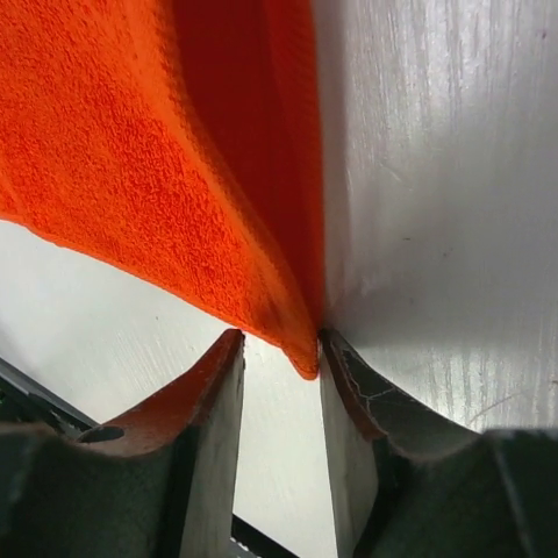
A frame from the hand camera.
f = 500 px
What's the approach distance from the fingertips to the red-orange towel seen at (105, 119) in inches?
Approx. 2.1 in.
Which direction and how far sideways to align the fingertips with the red-orange towel in inches?
Just about 2.1 in to the left.
